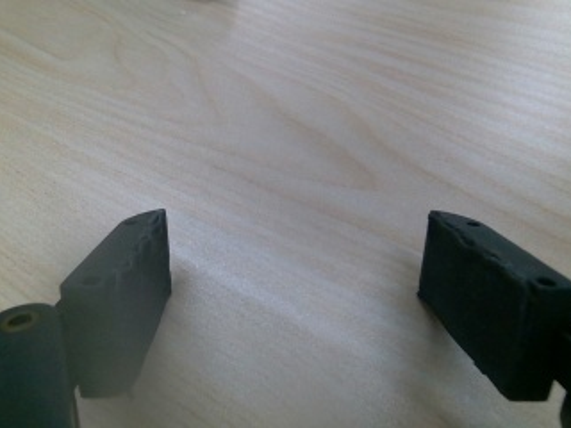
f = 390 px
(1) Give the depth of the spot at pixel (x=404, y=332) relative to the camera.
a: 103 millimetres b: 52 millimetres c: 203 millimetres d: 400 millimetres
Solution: a
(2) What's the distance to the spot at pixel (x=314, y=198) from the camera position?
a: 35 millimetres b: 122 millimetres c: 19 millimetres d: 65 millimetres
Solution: b
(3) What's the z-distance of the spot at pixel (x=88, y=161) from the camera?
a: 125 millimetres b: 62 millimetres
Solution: a
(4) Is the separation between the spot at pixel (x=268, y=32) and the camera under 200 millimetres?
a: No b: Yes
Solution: b
